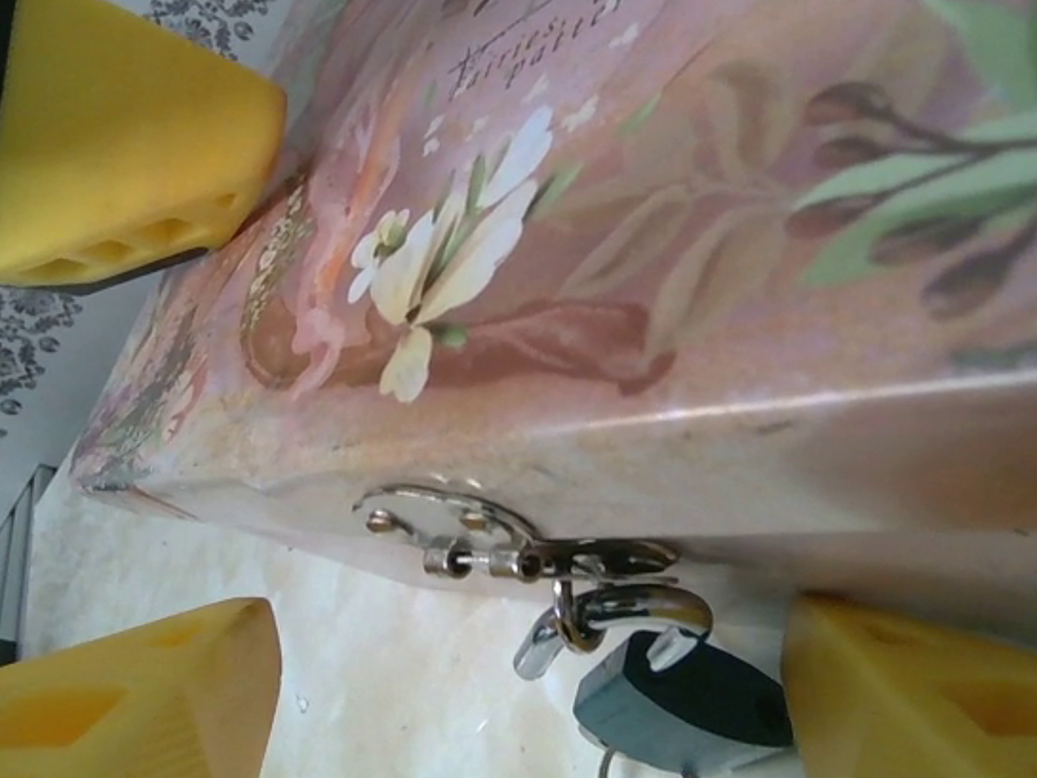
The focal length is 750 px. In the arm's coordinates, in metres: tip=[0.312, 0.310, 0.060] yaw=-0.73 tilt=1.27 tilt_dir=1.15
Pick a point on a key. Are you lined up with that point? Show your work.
Key: at (703, 716)
Where the gripper would land if it went straight down: (593, 656)
Error right in the picture ~ 0.009 m
Error up in the picture ~ -0.007 m
Picture right, in the arm's axes = (cos(yaw), sin(yaw)) = (cos(-0.73), sin(-0.73)) = (0.745, -0.667)
Picture up, in the arm's axes = (-sin(yaw), cos(yaw)) = (0.667, 0.745)
Move = error right * picture right + error up * picture up = 0.009 * (0.745, -0.667) + (-0.007) * (0.667, 0.745) = (0.002, -0.011) m
Goal = tip + move = (0.312, 0.310) + (0.002, -0.011) = (0.314, 0.299) m
Distance to move = sqrt(0.002**2 + (-0.011)**2) = 0.011 m
Lined up (within 0.02 m)? 0.011 < 0.02, so yes
